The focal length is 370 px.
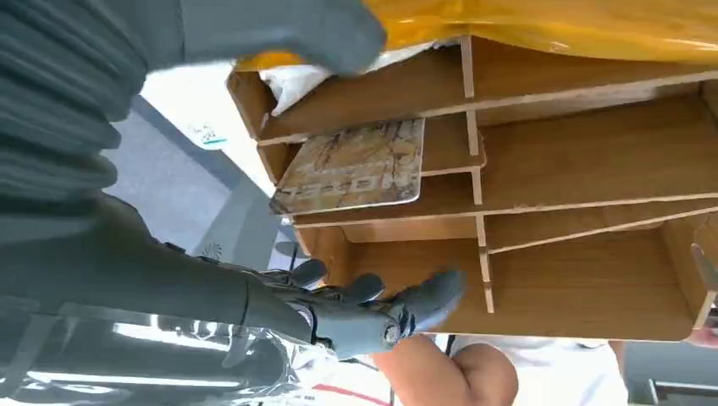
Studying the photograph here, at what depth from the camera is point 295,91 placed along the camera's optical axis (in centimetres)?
16.8

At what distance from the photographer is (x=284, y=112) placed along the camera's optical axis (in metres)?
0.176

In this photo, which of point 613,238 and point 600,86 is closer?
point 600,86

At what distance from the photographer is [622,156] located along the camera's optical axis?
6.26 inches

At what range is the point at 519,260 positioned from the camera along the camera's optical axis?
224 millimetres

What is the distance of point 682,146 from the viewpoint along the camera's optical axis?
0.153 m

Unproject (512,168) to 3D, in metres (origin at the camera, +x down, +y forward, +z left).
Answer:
(-0.018, 0.173, -0.073)

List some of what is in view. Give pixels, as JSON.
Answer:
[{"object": "patterned brown card", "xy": [355, 165]}]

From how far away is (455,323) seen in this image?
0.218 m

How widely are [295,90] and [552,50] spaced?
0.345 feet

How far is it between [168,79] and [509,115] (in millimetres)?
192

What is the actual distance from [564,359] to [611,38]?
2.127 feet

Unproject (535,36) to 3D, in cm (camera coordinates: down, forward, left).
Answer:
(-5.9, 12.7, -6.1)

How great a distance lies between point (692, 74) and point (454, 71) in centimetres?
7.8

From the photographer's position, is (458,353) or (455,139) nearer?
(455,139)

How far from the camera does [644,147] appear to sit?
0.158 m

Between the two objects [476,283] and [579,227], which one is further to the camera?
[476,283]

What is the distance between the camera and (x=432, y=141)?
0.170m
